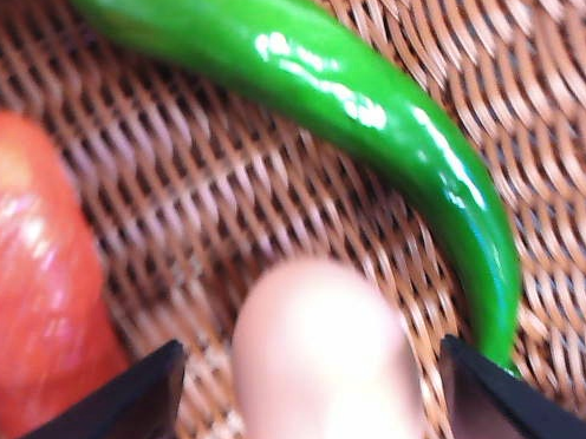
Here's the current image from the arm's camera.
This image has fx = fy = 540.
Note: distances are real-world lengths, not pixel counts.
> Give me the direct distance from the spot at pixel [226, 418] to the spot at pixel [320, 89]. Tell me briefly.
I get 9.6 cm.
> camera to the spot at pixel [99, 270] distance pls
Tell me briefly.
I'd say 12.6 cm.
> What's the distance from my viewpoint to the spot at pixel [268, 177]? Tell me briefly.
Maybe 15.2 cm.
